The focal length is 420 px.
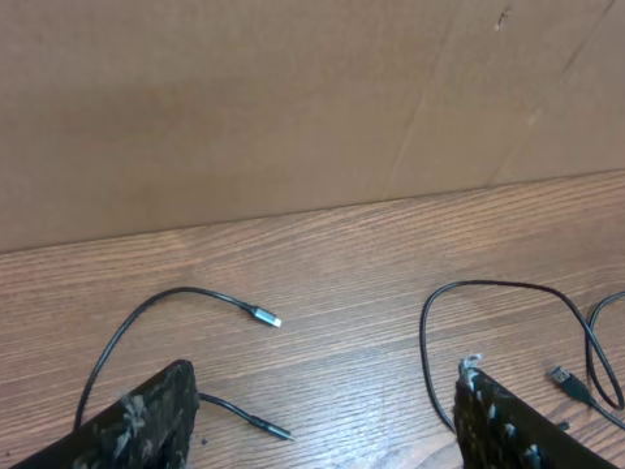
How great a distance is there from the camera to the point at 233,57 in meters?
0.302

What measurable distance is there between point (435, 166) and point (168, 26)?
0.306m

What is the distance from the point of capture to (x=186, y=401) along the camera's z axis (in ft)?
0.299

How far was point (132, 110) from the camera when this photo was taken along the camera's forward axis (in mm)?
320

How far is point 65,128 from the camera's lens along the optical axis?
1.056ft

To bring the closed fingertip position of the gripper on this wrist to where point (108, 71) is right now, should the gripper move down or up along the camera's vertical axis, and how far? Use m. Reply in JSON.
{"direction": "up", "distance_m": 0.144}

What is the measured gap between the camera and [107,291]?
16.42 inches

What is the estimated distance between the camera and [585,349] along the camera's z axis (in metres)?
0.427

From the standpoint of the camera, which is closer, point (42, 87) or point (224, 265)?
point (42, 87)

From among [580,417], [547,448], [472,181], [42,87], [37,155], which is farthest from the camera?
[472,181]

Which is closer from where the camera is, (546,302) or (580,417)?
(580,417)

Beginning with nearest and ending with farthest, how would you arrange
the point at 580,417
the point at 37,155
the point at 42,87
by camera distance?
the point at 42,87 < the point at 37,155 < the point at 580,417

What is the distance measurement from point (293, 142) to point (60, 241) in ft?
0.842

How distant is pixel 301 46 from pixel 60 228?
0.291 meters

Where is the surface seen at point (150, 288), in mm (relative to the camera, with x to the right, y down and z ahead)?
(-159, 53, 422)

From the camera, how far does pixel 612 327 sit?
1.453 feet

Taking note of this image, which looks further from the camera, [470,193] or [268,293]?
[470,193]

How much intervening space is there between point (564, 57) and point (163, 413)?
43.2cm

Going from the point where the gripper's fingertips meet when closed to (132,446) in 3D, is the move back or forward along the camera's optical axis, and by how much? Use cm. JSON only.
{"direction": "back", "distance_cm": 2.8}

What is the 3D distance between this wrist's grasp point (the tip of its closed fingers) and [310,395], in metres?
0.308

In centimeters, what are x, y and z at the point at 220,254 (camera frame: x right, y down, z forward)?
(-9.5, 2.1, 44.7)

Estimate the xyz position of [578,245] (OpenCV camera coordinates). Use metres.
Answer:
(0.322, 0.013, 0.495)

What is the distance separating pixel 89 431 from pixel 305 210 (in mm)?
424

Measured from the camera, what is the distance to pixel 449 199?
51.3 centimetres

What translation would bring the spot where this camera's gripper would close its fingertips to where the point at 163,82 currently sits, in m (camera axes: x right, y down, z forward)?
(-0.110, -0.142, 0.211)

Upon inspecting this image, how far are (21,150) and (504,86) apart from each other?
41.1 cm

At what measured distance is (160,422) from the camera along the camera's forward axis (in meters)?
0.077
